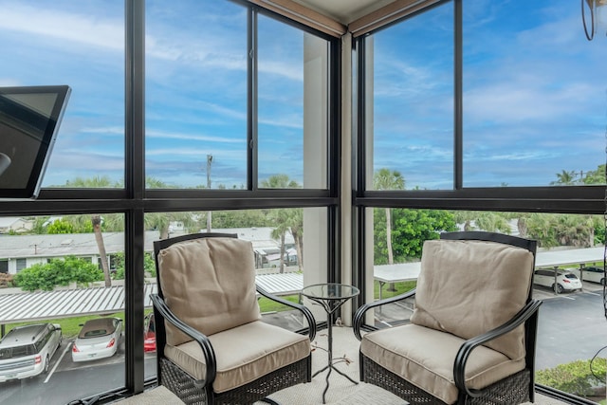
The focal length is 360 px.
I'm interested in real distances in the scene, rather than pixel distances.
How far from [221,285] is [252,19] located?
2.05 meters

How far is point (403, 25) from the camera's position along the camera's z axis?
3.04 metres

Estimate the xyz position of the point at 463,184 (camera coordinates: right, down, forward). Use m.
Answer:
(1.17, -0.13, 2.63)

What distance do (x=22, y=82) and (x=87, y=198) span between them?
70cm

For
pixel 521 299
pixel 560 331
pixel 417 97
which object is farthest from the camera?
pixel 417 97

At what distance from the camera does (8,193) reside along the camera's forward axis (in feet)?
3.21

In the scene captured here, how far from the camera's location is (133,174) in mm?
2248

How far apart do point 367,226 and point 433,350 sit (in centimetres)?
166

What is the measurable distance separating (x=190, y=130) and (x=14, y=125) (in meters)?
1.57

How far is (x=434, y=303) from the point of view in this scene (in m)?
2.13

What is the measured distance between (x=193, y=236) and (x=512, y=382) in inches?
76.8

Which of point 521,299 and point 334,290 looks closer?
point 521,299

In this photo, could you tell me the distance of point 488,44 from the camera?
246 centimetres

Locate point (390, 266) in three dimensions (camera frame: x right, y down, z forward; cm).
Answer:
(76, 56, 316)

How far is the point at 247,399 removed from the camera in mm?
1755

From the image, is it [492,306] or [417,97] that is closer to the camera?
[492,306]

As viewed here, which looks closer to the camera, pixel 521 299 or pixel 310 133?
pixel 521 299

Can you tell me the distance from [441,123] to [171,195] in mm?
2061

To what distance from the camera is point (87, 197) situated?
6.91 ft

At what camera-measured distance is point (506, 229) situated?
2439 mm

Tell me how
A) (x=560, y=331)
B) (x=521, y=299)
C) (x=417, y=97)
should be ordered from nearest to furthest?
1. (x=521, y=299)
2. (x=560, y=331)
3. (x=417, y=97)

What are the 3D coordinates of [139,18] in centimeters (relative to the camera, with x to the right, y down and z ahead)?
(-103, -116, 226)

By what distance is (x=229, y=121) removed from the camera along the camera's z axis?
2752mm
